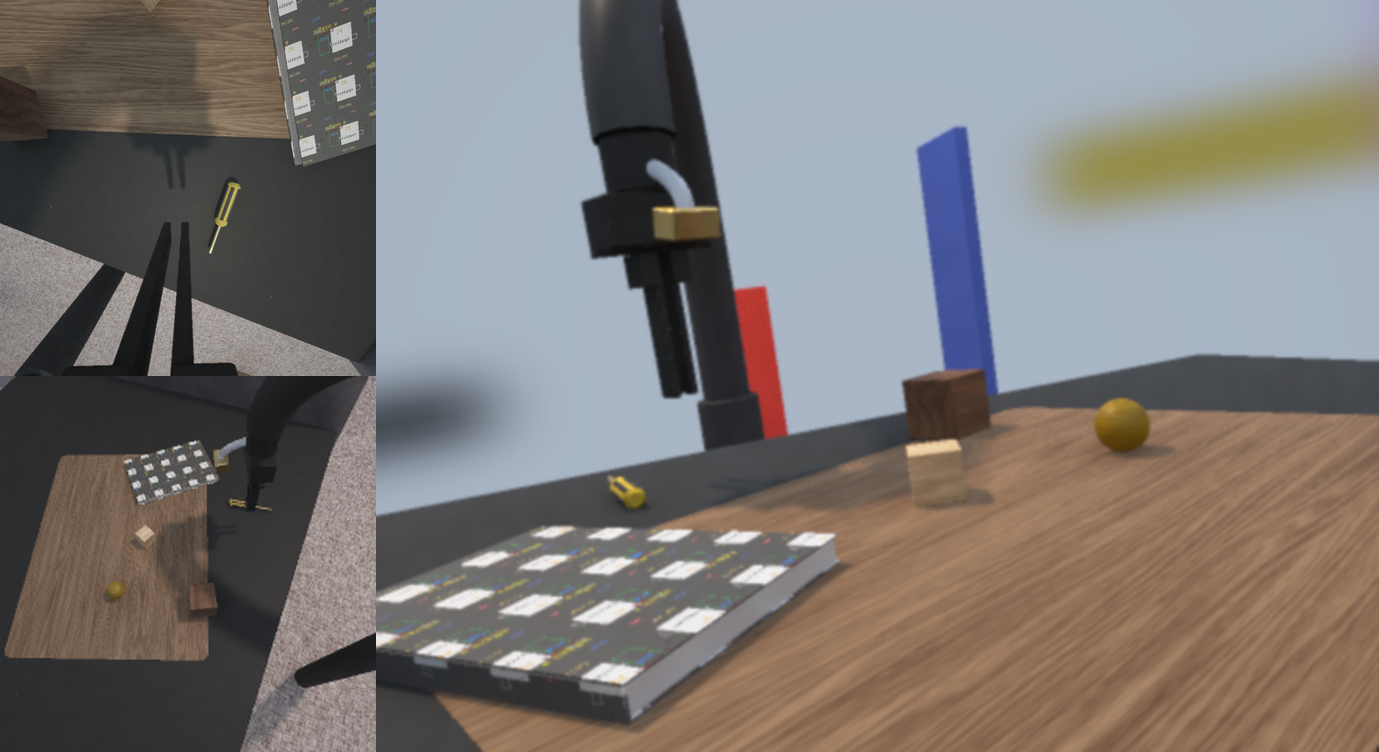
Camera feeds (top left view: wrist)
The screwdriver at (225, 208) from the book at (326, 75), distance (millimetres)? I'd say 188 mm.
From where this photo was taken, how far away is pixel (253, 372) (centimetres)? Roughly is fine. I'd estimate 151 cm.
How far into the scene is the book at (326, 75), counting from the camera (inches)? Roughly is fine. Roughly 6 in from the viewpoint.
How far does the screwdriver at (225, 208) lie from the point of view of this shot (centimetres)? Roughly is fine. Around 19 cm.
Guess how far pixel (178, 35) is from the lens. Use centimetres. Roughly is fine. Pixel (178, 35) sits about 17 cm away.
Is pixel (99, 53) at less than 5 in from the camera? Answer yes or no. no
